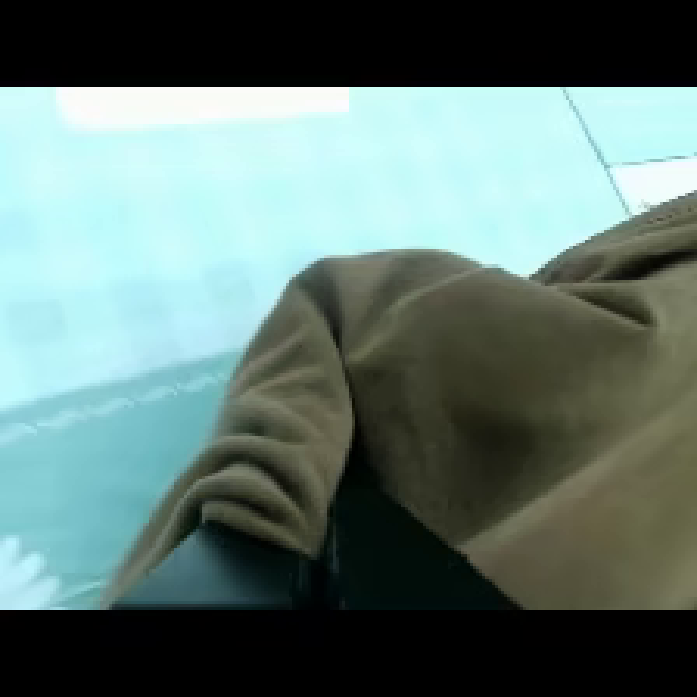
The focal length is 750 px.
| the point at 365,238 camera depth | 26.7 in |
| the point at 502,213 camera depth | 30.0 in |
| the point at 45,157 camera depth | 22.4 in |
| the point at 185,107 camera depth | 25.1 in |
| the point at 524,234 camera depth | 30.1 in |
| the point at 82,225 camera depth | 22.1 in |
